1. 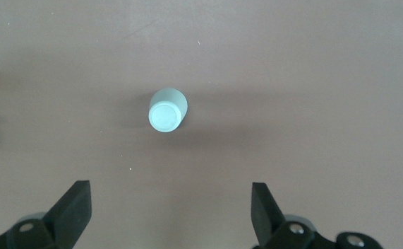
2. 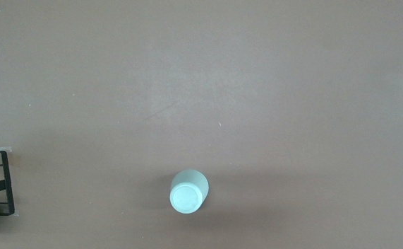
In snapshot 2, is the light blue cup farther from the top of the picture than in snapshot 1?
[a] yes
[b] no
[a]
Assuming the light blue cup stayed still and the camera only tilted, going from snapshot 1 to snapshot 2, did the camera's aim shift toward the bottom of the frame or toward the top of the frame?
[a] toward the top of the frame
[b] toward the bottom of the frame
[a]
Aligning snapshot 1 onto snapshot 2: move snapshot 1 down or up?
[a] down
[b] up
[a]
